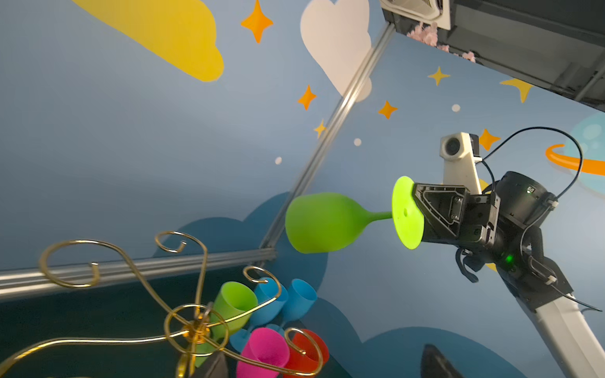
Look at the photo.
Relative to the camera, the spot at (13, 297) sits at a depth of 43.8cm.
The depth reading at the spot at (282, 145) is 81.1cm.
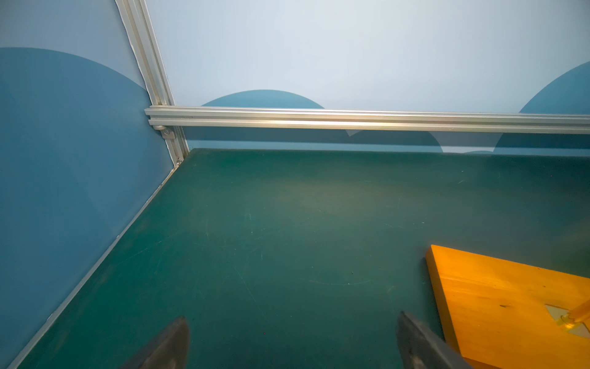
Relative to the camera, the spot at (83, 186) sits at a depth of 29.3cm.
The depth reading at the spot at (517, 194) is 37.5cm.
